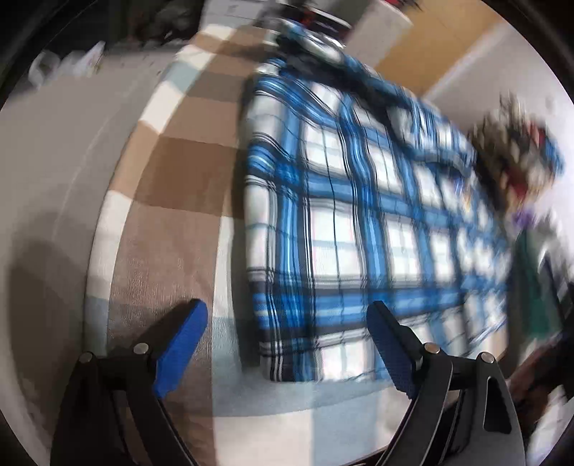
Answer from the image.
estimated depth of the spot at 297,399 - 12 cm.
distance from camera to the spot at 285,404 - 12 cm.
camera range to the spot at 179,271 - 12 cm.
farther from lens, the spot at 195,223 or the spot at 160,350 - The spot at 195,223.
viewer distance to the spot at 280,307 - 13 cm.
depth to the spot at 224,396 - 11 cm.
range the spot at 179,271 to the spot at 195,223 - 3 cm.
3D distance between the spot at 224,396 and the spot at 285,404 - 4 cm.
